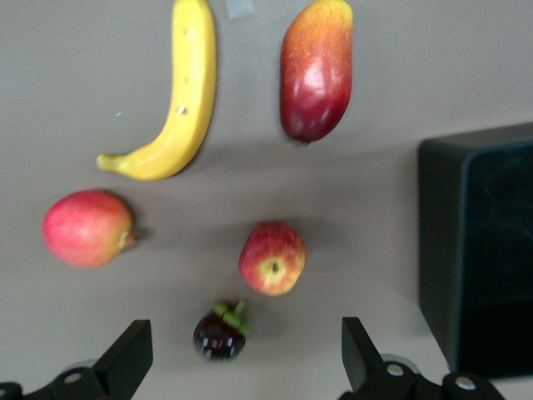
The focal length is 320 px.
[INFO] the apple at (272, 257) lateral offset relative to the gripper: Right: 1.4 cm
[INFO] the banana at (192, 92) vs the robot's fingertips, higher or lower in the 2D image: Higher
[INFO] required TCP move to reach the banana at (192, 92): Left: 5.8 cm, up: 15.0 cm, forward: 13.7 cm
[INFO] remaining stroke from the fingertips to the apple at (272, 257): 15.2 cm
